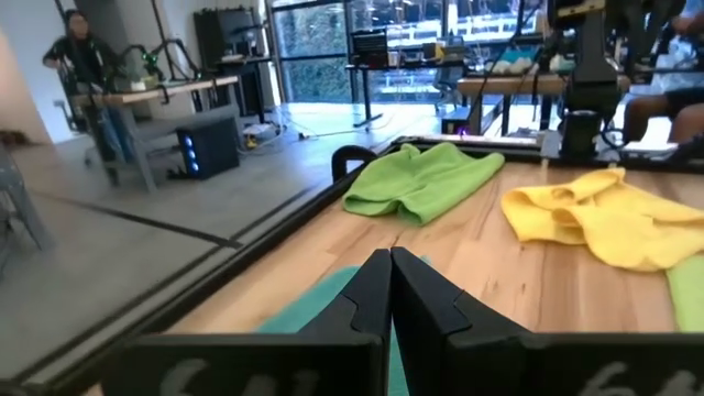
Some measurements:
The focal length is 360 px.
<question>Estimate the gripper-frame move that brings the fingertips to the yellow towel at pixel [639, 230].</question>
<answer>right: 32.5 centimeters, down: 11.9 centimeters, forward: 28.5 centimeters</answer>
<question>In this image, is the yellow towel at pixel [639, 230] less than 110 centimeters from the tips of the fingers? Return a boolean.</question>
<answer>true</answer>
